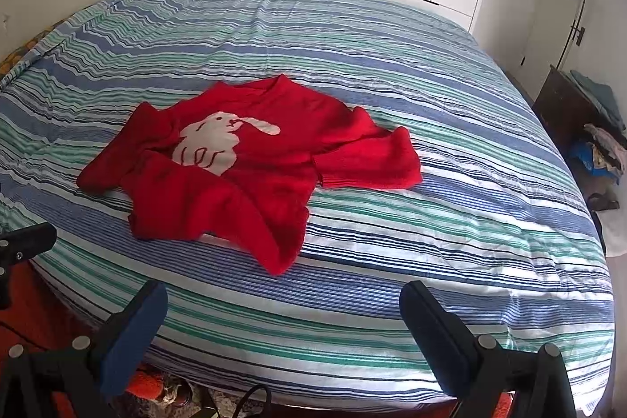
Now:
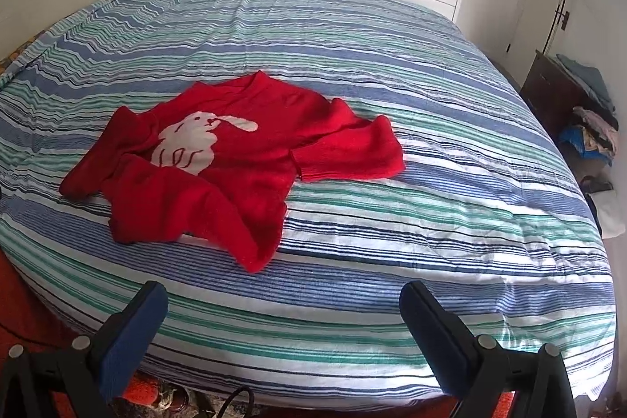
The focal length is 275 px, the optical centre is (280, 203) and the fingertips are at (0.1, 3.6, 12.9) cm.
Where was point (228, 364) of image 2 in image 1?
[247, 363]
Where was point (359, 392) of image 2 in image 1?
[370, 394]
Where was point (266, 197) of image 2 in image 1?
[287, 201]
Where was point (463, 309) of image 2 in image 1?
[471, 319]
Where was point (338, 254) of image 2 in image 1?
[355, 261]
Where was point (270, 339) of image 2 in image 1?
[289, 340]
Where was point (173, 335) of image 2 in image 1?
[194, 334]
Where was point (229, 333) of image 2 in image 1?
[249, 333]
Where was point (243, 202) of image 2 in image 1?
[265, 204]
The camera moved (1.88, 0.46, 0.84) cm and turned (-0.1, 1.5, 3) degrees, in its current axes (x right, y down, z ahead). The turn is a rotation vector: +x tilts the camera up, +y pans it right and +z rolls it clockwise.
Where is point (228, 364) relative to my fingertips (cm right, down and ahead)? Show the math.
Match in image 1: (247, 363)
Lens distortion: too large to triangulate
Estimated depth ~ 22.5 cm
Right of the camera ~ -5.0 cm
Down from the camera ~ 15.2 cm
From the fingertips = (right, down, depth) - fingertips = (-5.0, 15.2, 22.5) - (0.1, 3.6, 12.9) = (-5.1, 11.6, 9.6) cm
If I closed now, would that point be between the fingertips? no
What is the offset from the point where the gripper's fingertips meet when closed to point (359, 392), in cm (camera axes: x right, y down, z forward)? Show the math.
Match in image 1: (370, 394)
Lens distortion: too large to triangulate
Estimated depth ~ 20.3 cm
Right of the camera ~ 7.3 cm
Down from the camera ~ 17.6 cm
From the fingertips = (right, down, depth) - fingertips = (7.3, 17.6, 20.3) - (0.1, 3.6, 12.9) = (7.2, 14.0, 7.4) cm
If I closed now, would that point be between the fingertips? no
